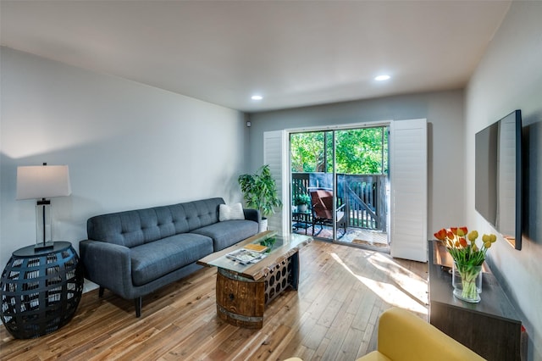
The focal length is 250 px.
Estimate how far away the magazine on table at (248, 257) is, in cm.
240.4
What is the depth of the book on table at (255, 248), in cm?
264.6
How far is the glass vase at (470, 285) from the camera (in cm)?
153.9
